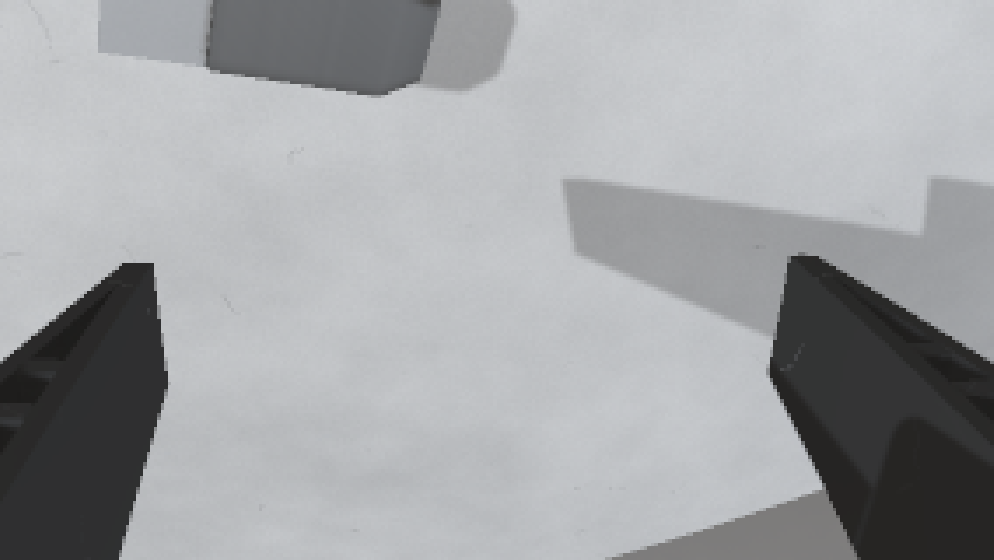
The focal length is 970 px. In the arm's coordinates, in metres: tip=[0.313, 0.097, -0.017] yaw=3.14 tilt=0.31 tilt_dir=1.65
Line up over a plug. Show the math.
Plug: at (271, 1)
Where the gripper would land: (436, 22)
Gap right in the picture ≈ -0.026 m
Gap up in the picture ≈ 0.014 m
Picture right, in the arm's axes = (cos(yaw), sin(yaw)) = (cos(3.14), sin(3.14)) = (-1.000, 0.002)
Picture up, in the arm's axes = (-sin(yaw), cos(yaw)) = (-0.002, -1.000)
Move = gap right * picture right + gap up * picture up = -0.026 * (-1.000, 0.002) + 0.014 * (-0.002, -1.000) = (0.026, -0.014) m
New position = tip + move = (0.313, 0.097) + (0.026, -0.014) = (0.339, 0.083) m
Length of the move = sqrt(0.026^2 + (-0.014)^2) = 0.030 m
Lined up already (within 0.02 m)? 0.030 >= 0.02, so no
